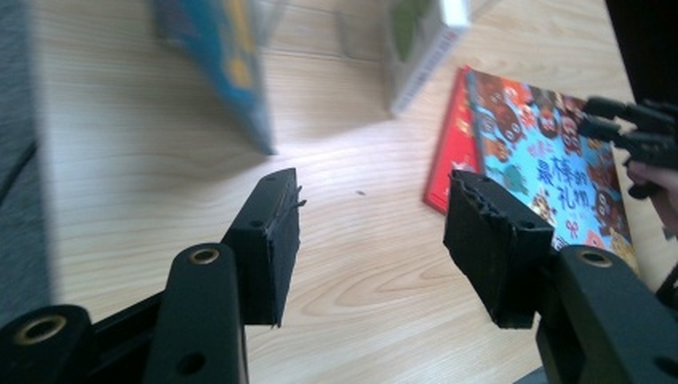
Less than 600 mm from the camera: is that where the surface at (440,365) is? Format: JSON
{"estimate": true}
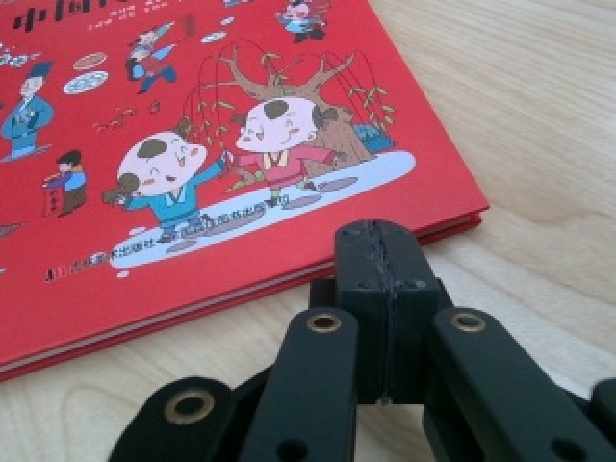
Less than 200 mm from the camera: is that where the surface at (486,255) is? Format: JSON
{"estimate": true}
